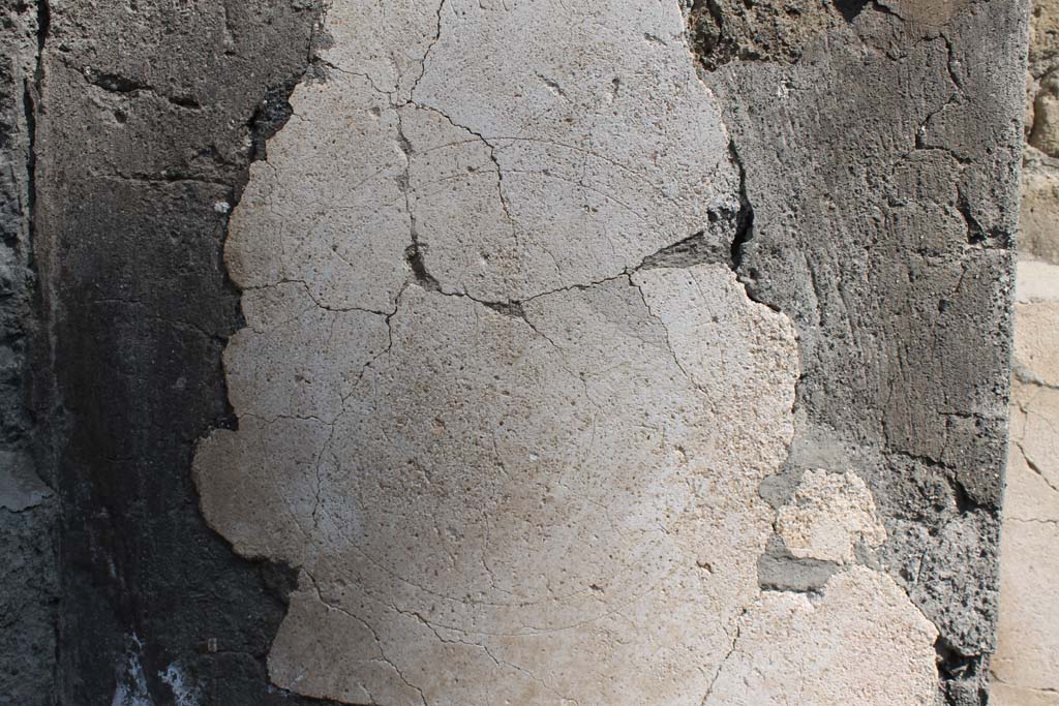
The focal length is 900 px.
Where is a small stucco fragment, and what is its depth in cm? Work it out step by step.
Position in the image: (829, 518)
Endpoints: (777, 524), (875, 513)
Size in pixels = √((875 - 777)² + (524 - 513)²) = 99 px
Actual size ≈ 6.5 cm
Depth = focal length · actual size / size in pixels = 900 · 6.5 / 99 = 59.1 cm
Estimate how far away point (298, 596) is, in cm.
58.0
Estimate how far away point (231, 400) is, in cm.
57.7
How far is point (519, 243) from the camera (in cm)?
58.0
